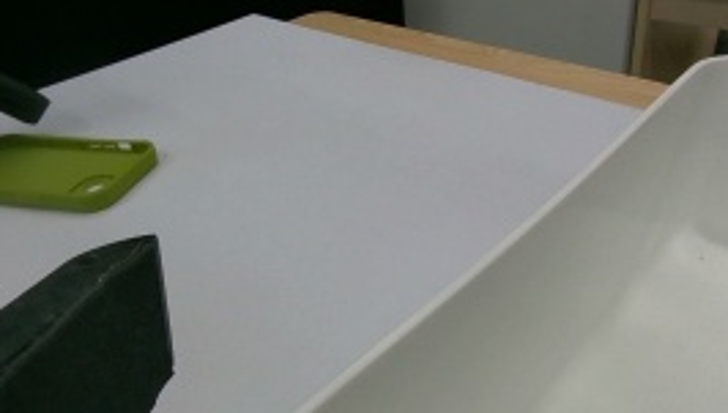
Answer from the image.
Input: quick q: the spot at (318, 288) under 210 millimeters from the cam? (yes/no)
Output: no
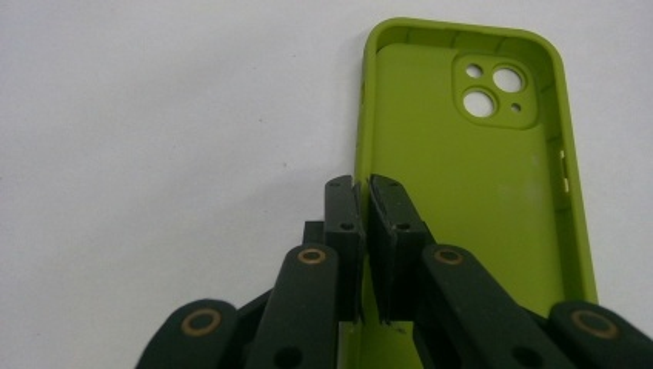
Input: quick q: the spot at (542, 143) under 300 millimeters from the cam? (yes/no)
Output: yes
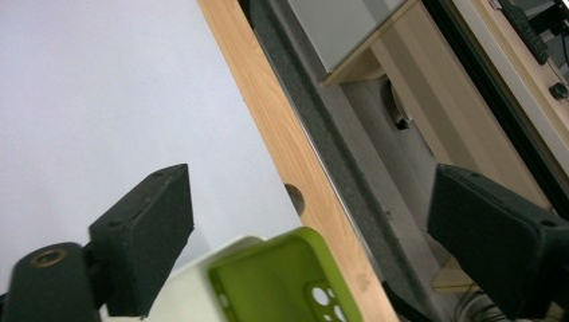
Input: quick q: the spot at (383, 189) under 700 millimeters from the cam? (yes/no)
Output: no
